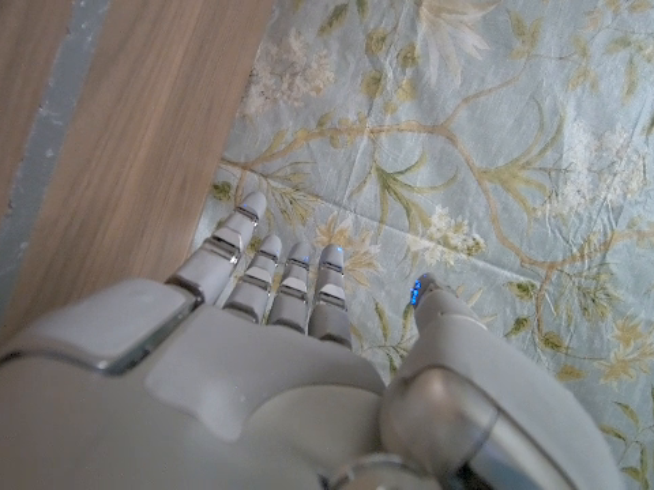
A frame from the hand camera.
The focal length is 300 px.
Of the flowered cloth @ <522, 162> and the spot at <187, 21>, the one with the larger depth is the flowered cloth @ <522, 162>.
